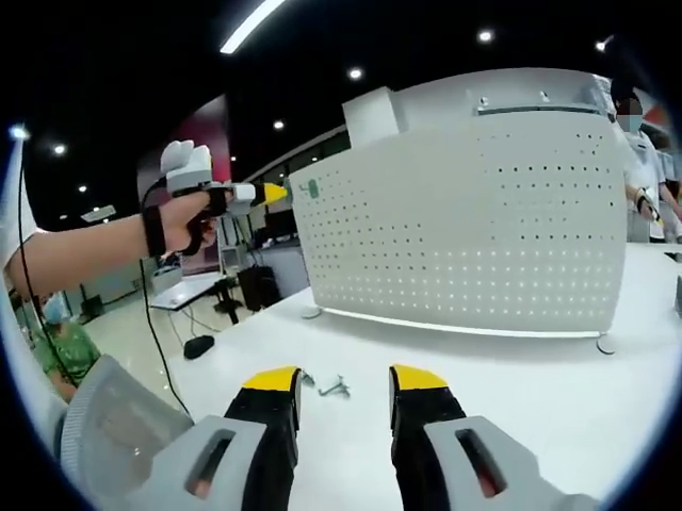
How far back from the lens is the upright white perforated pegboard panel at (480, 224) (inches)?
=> approximately 12.0 in
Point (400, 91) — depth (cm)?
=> approximately 234.8 cm
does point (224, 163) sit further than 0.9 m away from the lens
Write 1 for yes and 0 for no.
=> 0
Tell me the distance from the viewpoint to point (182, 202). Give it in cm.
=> approximately 21.5 cm
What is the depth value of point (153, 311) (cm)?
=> approximately 333.4 cm
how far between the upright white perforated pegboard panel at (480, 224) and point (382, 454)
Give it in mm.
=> approximately 345 mm
